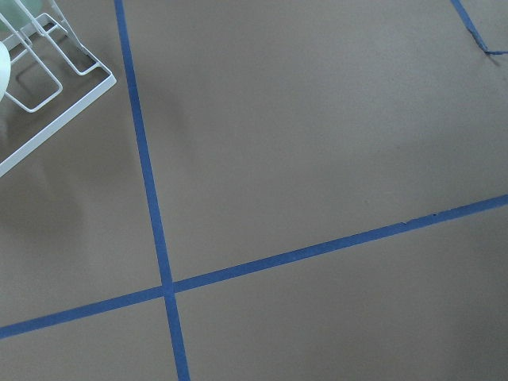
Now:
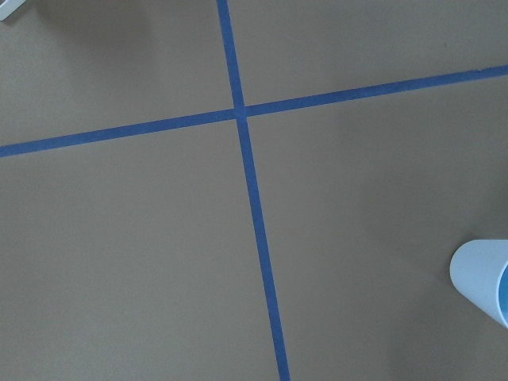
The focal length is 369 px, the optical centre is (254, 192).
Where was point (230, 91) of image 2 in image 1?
[158, 268]
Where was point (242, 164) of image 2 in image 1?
[171, 346]
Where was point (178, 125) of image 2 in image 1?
[105, 309]
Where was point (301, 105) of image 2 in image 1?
[229, 275]
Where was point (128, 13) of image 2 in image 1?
[63, 205]
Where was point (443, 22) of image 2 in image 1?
[360, 182]
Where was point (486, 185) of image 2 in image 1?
[440, 344]
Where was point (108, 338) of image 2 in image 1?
out of view
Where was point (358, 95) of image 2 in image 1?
[286, 260]
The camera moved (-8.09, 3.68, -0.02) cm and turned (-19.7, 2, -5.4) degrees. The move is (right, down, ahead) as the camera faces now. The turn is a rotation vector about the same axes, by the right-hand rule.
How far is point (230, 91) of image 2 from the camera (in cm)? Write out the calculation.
Match in image 1: (158, 268)
Lens distortion: small
Without the rotation = (158, 268) rotated by (19.7, -2, 5.4) degrees = (144, 130)
Parallax in x = 144 - 230 = -86 px
Pixels from centre = 144 - 254 = -110 px
Depth = (focal length * move right - pixels from centre * move ahead) / parallax = (369 * (-8.09) - (-110) * (-0.02)) / (-86) = (-2985.21 - 2.2) / (-86) = -2987.41 / (-86) = 34.7 cm
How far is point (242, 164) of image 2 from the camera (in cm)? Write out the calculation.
Match in image 1: (171, 346)
Lens distortion: small
Without the rotation = (171, 346) rotated by (19.7, -2, 5.4) degrees = (156, 204)
Parallax in x = 156 - 242 = -86 px
Pixels from centre = 156 - 254 = -98 px
Depth = (focal length * move right - pixels from centre * move ahead) / parallax = (369 * (-8.09) - (-98) * (-0.02)) / (-86) = (-2985.21 - 1.96) / (-86) = -2987.17 / (-86) = 34.7 cm
